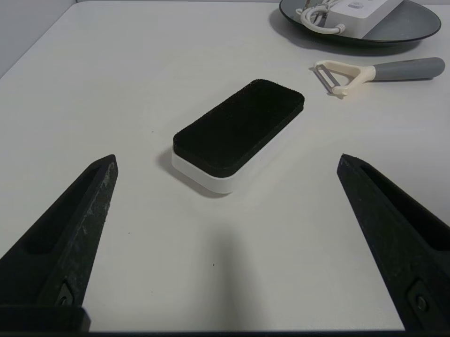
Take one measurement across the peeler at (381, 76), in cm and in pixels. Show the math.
Real size ≈ 13.5 cm
Opposite edges: (319, 78), (439, 75)
Size in the image = sqrt((439 - 319)^2 + (78 - 75)^2) = 120 px
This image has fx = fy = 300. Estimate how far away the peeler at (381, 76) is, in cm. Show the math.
Depth = focal length * real size / size in the image = 300 * 13.5 / 120 = 33.8 cm
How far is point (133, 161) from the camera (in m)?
0.25
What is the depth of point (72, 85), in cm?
33.9
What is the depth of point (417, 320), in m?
0.08
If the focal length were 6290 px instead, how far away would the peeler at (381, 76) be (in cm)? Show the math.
Depth = focal length * real size / size in the image = 6290 * 13.5 / 120 = 707.6 cm
